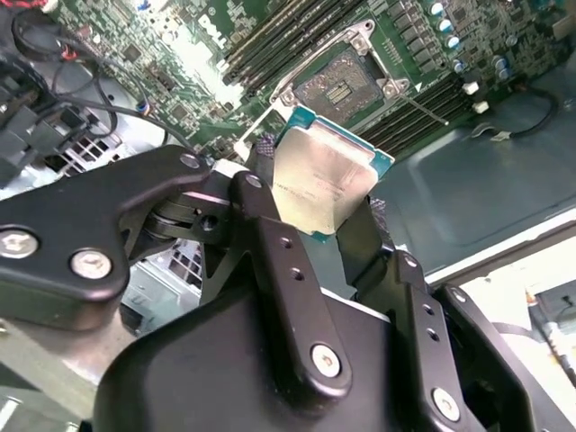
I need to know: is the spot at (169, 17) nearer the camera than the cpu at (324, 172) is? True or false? false
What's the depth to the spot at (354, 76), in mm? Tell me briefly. 292 mm.
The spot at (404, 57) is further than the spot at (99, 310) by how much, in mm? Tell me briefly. The spot at (404, 57) is 225 mm farther back.
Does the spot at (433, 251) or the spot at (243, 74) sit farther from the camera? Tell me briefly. The spot at (243, 74), it's more distant.
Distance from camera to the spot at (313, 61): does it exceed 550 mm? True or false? false
